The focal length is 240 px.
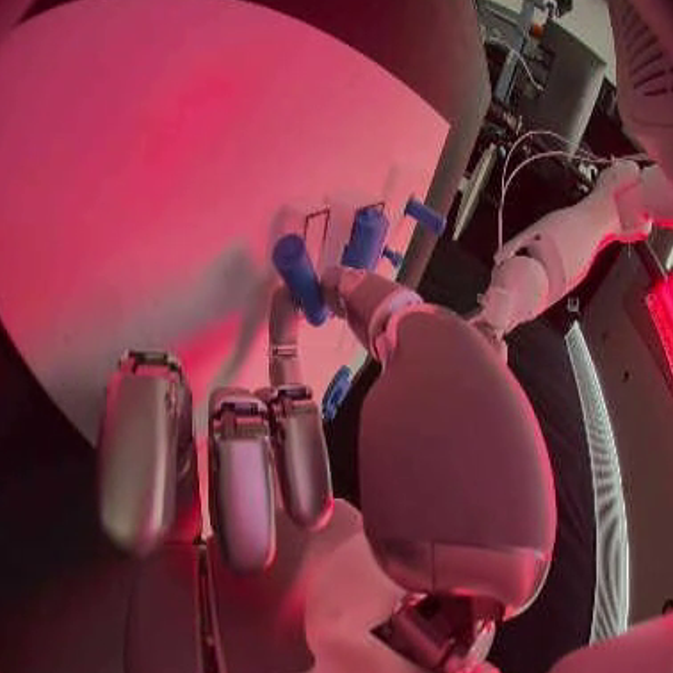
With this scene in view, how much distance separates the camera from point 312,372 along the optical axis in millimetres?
249

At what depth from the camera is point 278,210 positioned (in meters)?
0.11

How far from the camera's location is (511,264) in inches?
13.80

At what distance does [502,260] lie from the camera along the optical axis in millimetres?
367

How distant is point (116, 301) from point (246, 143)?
0.211ft

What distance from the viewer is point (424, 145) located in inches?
8.39

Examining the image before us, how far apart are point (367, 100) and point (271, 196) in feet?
0.26

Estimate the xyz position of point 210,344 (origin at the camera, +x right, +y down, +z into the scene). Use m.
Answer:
(-0.061, 0.002, 0.107)

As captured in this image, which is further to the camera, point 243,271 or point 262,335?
point 262,335

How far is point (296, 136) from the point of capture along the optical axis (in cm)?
9.3

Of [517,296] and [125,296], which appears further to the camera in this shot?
[517,296]

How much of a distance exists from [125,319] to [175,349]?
0.088ft

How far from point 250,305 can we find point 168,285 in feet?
0.16

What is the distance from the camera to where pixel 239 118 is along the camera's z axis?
6.9 centimetres

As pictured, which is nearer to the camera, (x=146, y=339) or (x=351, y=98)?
(x=146, y=339)

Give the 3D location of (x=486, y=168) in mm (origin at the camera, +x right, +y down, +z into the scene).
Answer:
(1076, -988, 1392)

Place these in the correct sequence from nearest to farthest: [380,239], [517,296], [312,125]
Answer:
[312,125] → [380,239] → [517,296]

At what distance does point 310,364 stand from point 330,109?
174 mm

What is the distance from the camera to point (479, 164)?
137.7 centimetres

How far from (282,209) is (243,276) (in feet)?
0.10

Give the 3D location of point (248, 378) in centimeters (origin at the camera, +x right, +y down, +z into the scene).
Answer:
(-5.7, 2.1, 14.7)

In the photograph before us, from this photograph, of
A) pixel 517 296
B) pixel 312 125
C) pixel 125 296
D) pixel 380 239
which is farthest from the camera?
pixel 517 296

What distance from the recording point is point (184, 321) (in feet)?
0.29
